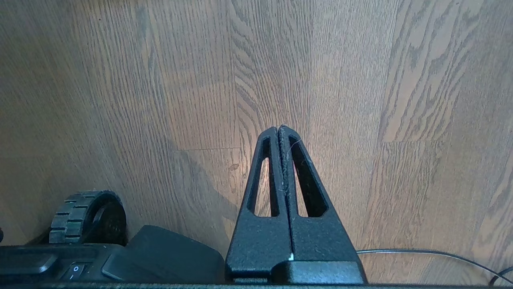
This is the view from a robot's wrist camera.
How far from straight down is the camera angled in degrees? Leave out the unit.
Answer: 24
